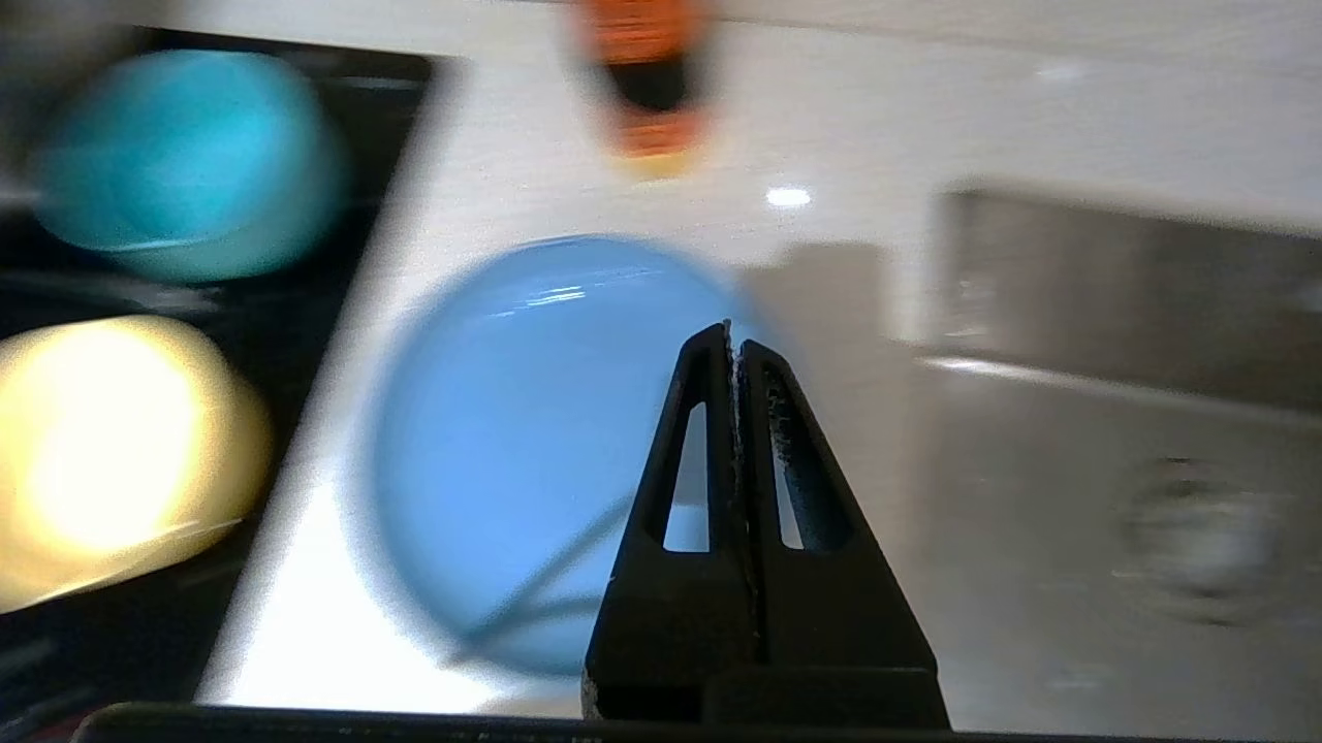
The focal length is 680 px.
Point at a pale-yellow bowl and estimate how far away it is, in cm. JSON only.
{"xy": [103, 455], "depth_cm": 31.9}
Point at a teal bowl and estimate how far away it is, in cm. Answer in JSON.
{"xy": [185, 160], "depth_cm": 37.1}
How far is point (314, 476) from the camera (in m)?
0.326
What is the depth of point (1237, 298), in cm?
32.4
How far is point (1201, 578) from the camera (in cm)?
28.3
